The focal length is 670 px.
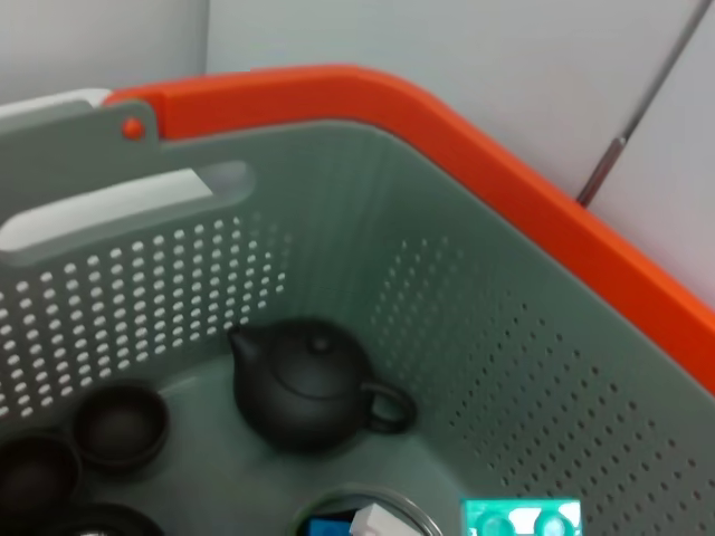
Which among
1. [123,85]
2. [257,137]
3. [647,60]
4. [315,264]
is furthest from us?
[123,85]

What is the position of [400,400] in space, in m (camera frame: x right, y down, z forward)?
(0.021, 0.075, 0.391)

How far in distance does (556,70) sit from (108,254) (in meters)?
0.216

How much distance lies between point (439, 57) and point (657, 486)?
233mm

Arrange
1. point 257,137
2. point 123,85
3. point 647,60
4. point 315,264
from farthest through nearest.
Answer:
point 123,85
point 315,264
point 257,137
point 647,60

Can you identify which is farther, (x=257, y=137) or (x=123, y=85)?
(x=123, y=85)

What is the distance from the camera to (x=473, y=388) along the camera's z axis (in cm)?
36.1

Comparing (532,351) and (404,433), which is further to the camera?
(404,433)

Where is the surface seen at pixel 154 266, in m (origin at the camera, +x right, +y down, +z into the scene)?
(-0.102, -0.002, 0.330)

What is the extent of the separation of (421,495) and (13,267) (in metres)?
0.245

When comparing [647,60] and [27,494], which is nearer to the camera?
[647,60]

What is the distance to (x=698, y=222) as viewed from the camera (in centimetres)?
26.9

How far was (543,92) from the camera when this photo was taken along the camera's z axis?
12.18 inches

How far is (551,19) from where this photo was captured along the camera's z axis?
29.5 centimetres

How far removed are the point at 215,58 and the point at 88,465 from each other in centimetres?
39.5

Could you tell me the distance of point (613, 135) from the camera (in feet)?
0.940

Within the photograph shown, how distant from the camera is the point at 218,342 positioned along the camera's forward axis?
15.91 inches

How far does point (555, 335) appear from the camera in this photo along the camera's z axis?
305mm

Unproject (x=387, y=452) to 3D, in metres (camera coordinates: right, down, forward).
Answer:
(0.013, 0.108, 0.402)

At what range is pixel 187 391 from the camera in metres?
0.401

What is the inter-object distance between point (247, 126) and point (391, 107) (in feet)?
0.226

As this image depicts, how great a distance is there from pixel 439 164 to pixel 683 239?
4.31 inches

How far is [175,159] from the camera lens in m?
0.295
